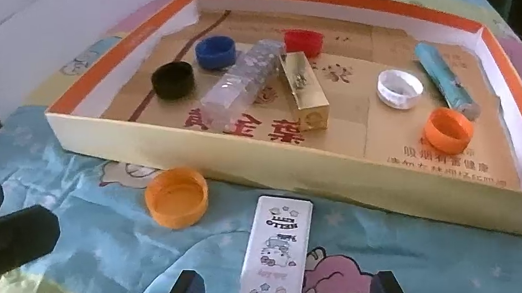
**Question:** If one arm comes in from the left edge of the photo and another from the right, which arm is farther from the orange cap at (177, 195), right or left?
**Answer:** right

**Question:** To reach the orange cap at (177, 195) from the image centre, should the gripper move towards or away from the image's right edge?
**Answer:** away from

